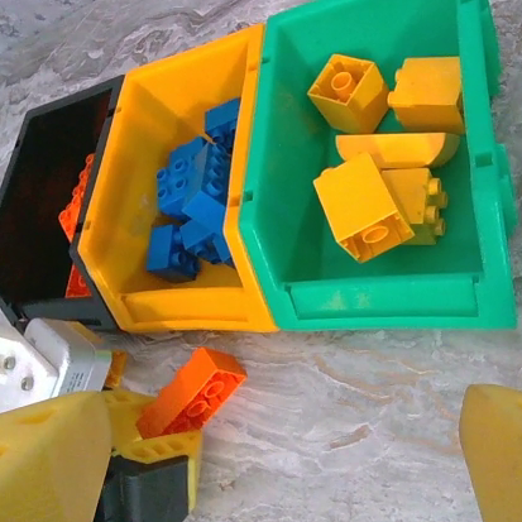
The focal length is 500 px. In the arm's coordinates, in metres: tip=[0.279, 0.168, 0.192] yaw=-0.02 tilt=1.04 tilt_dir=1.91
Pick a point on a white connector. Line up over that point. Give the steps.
White connector: at (6, 364)
Going straight down, the gripper lands at: (484, 456)
Error right in the picture ≈ -0.169 m
Error up in the picture ≈ 0.039 m
Picture right, in the arm's axes = (cos(yaw), sin(yaw)) = (cos(-0.02), sin(-0.02)) = (1.000, -0.020)
Picture up, in the arm's axes = (-sin(yaw), cos(yaw)) = (0.020, 1.000)
Move = error right * picture right + error up * picture up = -0.169 * (1.000, -0.020) + 0.039 * (0.020, 1.000) = (-0.168, 0.042) m
Goal = tip + move = (0.279, 0.168) + (-0.168, 0.042) = (0.111, 0.210) m
Length of the move = sqrt((-0.168)^2 + 0.042^2) = 0.173 m
Lined up before moving (within 0.02 m)? 0.173 >= 0.02, so no
